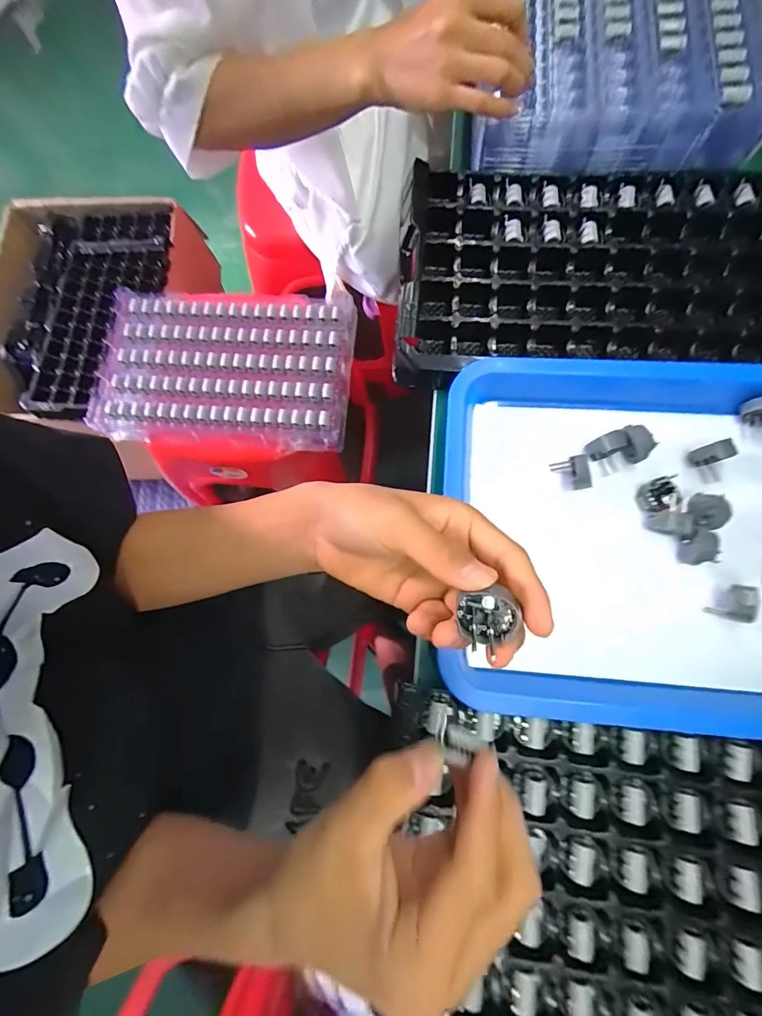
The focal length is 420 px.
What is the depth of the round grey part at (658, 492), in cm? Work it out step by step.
Endpoints: (636, 502), (678, 488)
Actual span ~ 3.4 cm
Span in pixels = sqrt((678 - 636)**2 + (502 - 488)**2) = 44 px
Distance from the camera = focal length * actual span / span in pixels = 420 * 3.4 / 44 = 32.5 cm
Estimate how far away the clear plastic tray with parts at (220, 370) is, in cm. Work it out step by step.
Endpoints: (102, 355), (351, 370)
Actual span ~ 37.6 cm
Span in pixels = sqrt((351 - 102)**2 + (370 - 355)**2) = 249 px
Distance from the camera = focal length * actual span / span in pixels = 420 * 37.6 / 249 = 63.4 cm
